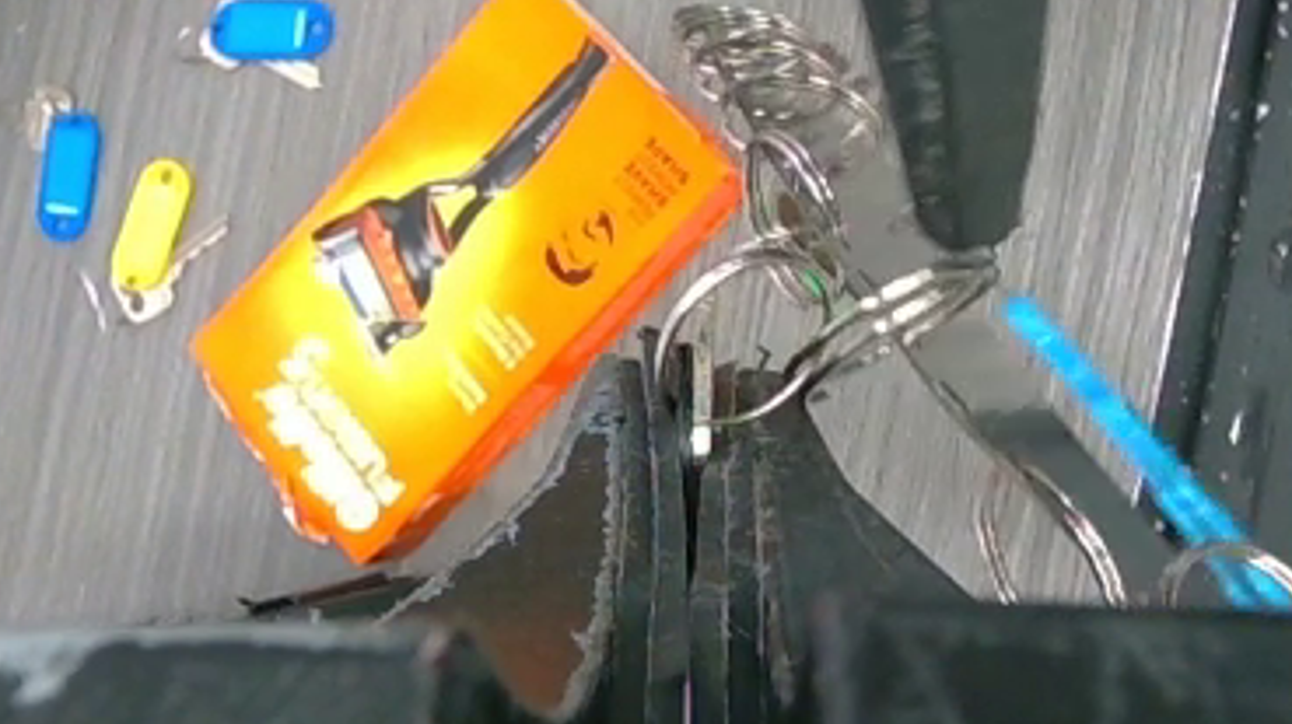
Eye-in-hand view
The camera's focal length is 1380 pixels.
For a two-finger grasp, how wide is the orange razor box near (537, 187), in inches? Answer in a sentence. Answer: The span of the orange razor box near (537, 187) from edge to edge is 4.1 in.
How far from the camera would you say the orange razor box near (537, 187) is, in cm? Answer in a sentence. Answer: The orange razor box near (537, 187) has a depth from the camera of 43.0 cm.
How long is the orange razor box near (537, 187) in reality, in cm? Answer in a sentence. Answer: The physical length of the orange razor box near (537, 187) comes to roughly 18.0 cm.
